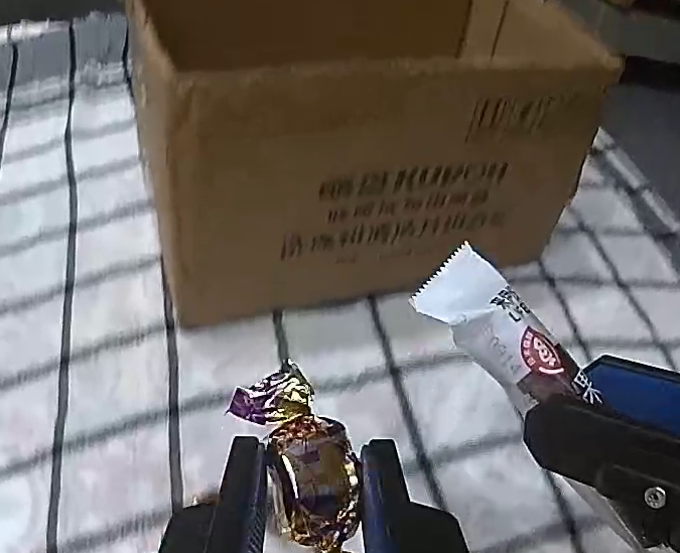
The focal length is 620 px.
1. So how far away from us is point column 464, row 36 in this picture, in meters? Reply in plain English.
In camera coordinates, point column 464, row 36 has a depth of 0.410 m.
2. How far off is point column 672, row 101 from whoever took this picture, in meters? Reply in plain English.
The depth of point column 672, row 101 is 2.350 m.
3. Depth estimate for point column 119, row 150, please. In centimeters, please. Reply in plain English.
Looking through the camera, point column 119, row 150 is about 43.0 cm away.
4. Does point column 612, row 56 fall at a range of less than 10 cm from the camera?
Nope
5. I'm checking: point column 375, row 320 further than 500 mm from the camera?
Nope
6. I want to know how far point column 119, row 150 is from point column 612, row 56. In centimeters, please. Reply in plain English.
Measured in 3D, the distance from point column 119, row 150 to point column 612, row 56 is 33.7 cm.
